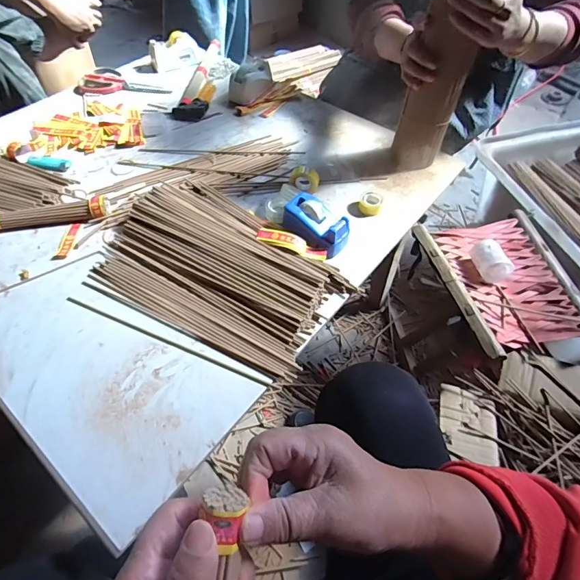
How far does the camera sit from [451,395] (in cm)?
69.7

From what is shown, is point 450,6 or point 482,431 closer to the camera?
point 450,6

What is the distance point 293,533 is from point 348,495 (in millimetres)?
36

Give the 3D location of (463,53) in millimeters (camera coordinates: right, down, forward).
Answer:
(247, -337, 559)

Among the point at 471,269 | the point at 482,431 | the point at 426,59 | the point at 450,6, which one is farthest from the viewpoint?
the point at 471,269

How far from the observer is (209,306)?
1.739ft

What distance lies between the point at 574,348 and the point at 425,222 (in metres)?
0.514

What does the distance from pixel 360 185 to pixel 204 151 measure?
11.73 inches

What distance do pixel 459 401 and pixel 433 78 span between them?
0.523 meters

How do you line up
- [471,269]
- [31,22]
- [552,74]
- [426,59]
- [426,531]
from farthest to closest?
[552,74]
[31,22]
[471,269]
[426,59]
[426,531]

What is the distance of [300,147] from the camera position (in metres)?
0.745

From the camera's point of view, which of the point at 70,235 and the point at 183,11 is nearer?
the point at 70,235

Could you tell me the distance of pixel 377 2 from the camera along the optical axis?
0.743 meters

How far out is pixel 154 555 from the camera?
0.690ft

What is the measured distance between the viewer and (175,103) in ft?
2.650

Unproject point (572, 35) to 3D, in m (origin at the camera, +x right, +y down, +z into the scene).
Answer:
(0.440, -0.399, 0.617)

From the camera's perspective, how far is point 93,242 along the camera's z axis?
0.588 metres

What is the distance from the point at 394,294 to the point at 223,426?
2.419 ft

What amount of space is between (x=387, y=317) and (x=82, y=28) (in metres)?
1.131

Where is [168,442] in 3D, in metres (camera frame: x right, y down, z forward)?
(-0.133, 0.166, 0.436)

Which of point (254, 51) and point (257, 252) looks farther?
point (254, 51)

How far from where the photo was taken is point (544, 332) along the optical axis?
703 mm

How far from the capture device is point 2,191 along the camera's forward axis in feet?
2.098
